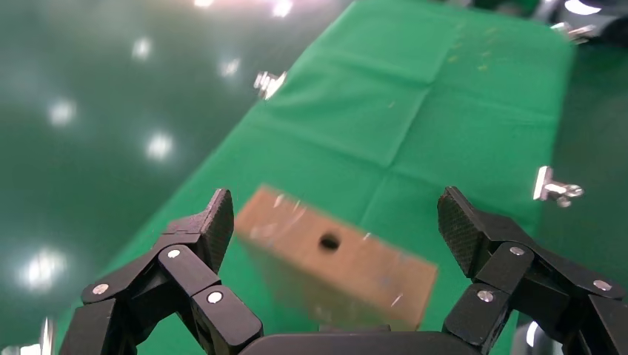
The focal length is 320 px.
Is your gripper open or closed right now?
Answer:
It's open.
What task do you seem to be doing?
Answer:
I seem to be reaching down to grasp a brown, block-like object with a dark hole in its top.
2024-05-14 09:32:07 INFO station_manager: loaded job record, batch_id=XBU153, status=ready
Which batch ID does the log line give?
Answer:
XBU153
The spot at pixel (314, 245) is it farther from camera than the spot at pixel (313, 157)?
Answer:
no
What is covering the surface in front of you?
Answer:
A creased green cloth held down with metal clips covers part of a shiny dark green surface.
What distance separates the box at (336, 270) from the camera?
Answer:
10.6 inches
